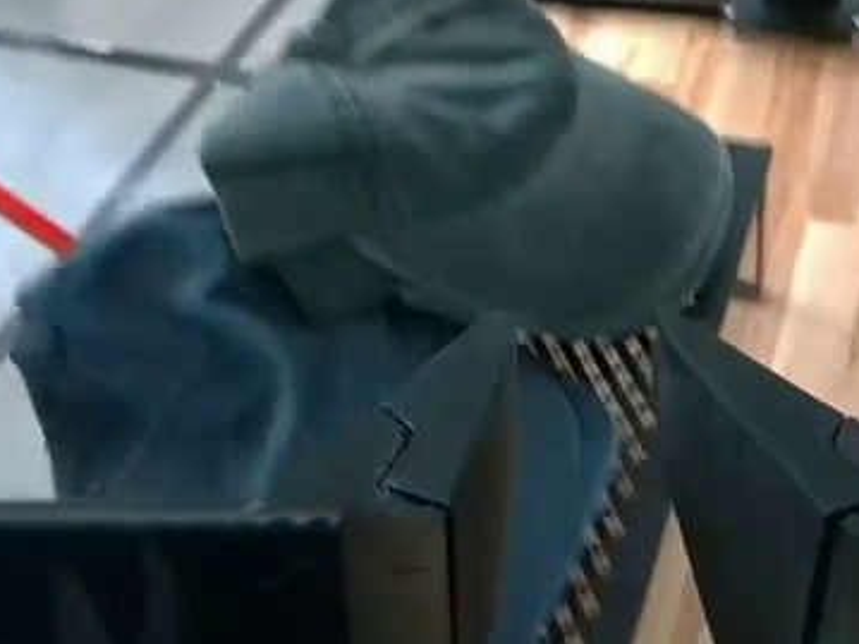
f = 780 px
### Tell the distance of the fingers tips to the grey-green hat at (x=441, y=156).
20.8 centimetres

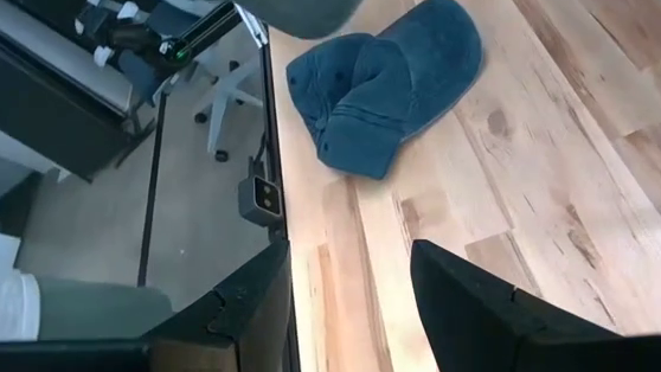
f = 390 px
### Tell the distance of the fingers tips to the hat at (x=374, y=83).
31.7 centimetres

